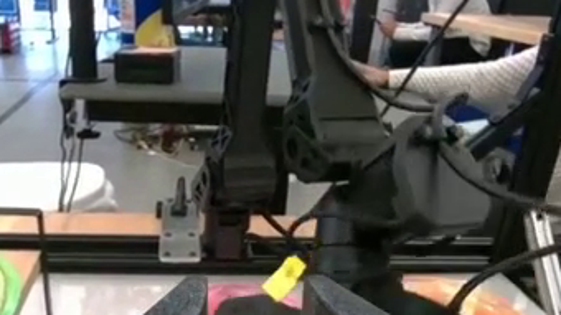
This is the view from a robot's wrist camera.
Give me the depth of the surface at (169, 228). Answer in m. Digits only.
0.694
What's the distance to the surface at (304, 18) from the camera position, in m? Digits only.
0.436
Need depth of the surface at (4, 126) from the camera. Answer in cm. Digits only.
363.8
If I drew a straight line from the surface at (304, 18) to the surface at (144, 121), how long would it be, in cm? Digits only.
56.7
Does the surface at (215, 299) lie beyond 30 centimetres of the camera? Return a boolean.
true
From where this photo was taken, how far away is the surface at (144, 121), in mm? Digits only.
939
